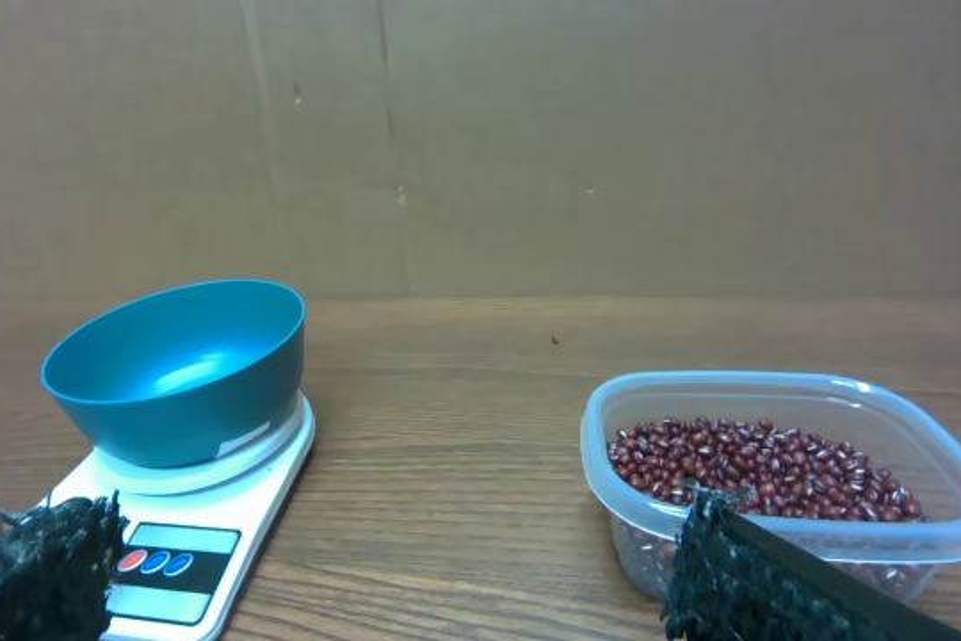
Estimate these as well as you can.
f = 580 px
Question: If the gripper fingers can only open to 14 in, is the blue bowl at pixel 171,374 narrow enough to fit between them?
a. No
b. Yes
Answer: b.

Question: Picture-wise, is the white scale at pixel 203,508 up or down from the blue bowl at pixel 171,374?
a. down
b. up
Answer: a.

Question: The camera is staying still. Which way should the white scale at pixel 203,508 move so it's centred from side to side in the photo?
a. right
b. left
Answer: a.

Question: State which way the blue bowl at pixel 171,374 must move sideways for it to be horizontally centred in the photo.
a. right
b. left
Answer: a.

